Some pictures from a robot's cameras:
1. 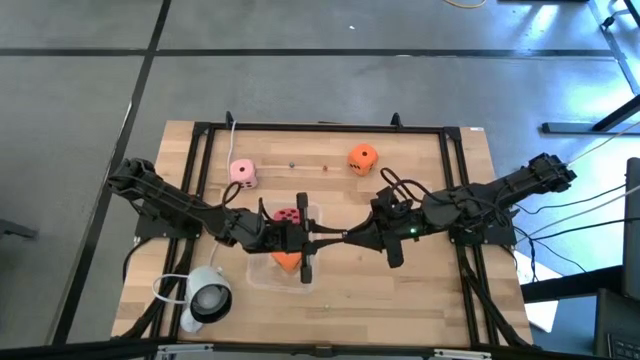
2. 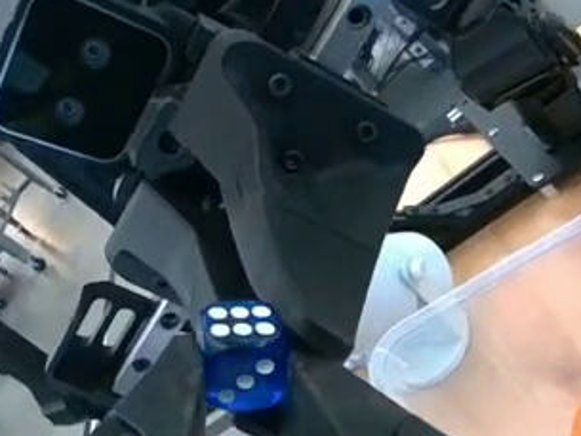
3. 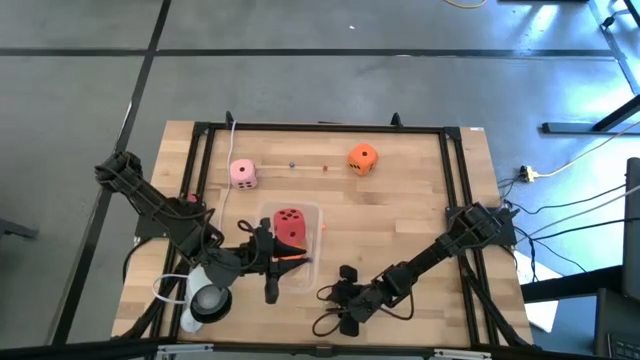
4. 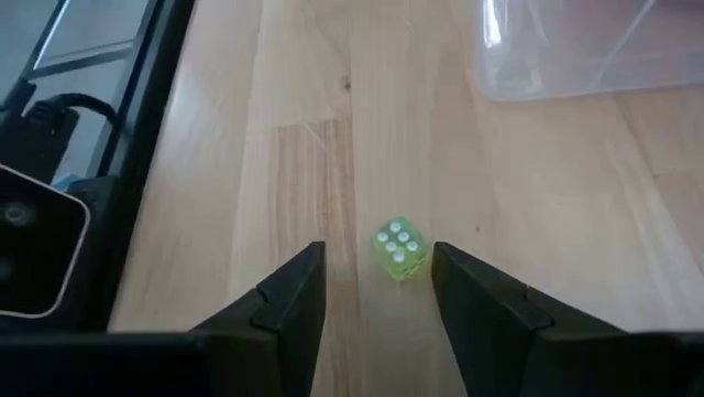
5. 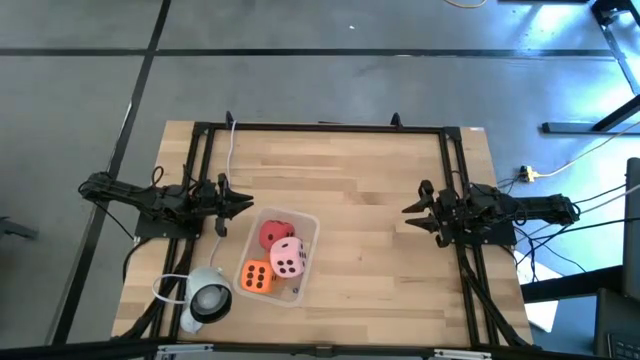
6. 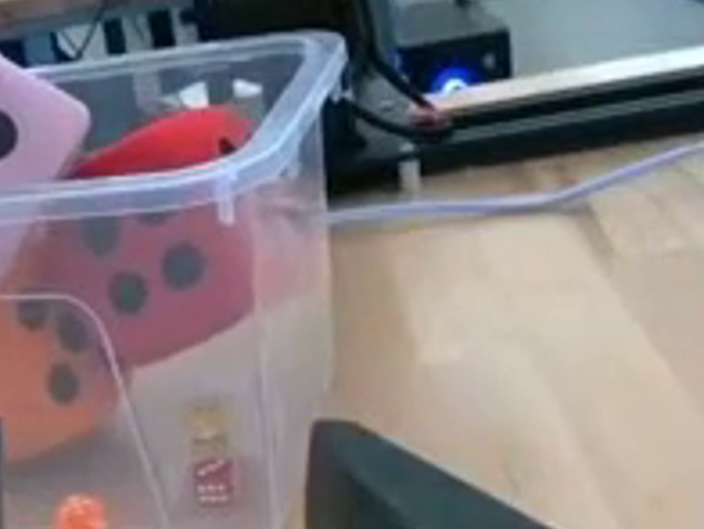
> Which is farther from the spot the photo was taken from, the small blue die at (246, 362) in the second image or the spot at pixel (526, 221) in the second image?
spot at pixel (526, 221) in the second image
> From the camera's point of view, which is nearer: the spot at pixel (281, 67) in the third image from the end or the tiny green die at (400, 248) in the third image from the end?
tiny green die at (400, 248) in the third image from the end
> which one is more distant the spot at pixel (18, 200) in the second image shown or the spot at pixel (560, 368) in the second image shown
spot at pixel (18, 200) in the second image shown
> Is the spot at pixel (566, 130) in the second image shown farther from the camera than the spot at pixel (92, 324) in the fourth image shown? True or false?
True
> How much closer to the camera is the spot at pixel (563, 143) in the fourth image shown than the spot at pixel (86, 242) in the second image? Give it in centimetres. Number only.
392.0
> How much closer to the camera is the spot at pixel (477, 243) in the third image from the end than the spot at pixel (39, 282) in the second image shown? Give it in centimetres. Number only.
404.3
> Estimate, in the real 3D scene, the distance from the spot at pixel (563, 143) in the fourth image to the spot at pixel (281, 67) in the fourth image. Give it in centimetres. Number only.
11.9
